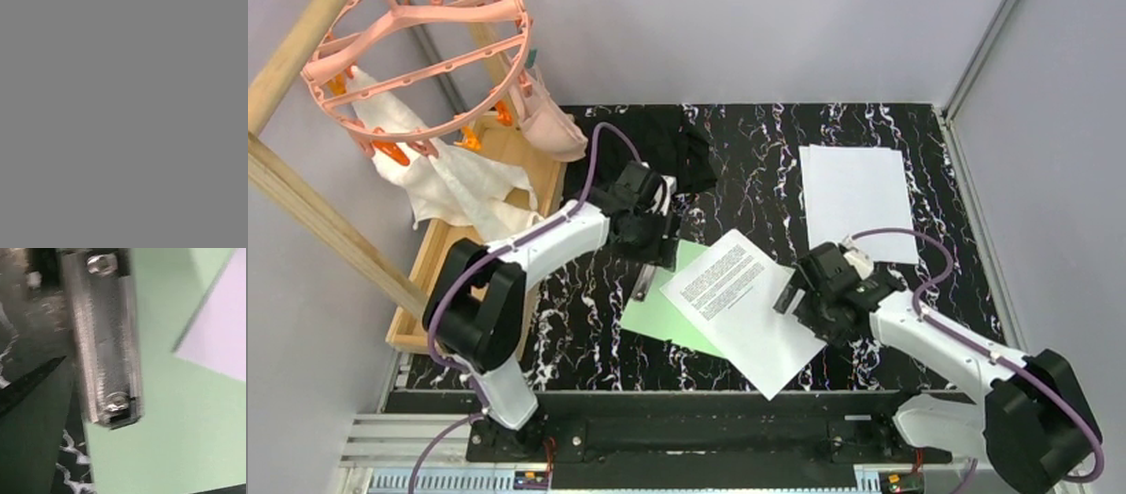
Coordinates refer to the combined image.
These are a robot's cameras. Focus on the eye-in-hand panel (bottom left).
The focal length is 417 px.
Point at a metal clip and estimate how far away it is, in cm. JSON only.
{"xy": [104, 329], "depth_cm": 19.1}
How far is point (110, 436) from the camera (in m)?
0.22
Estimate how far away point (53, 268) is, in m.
0.18
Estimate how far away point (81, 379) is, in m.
0.20
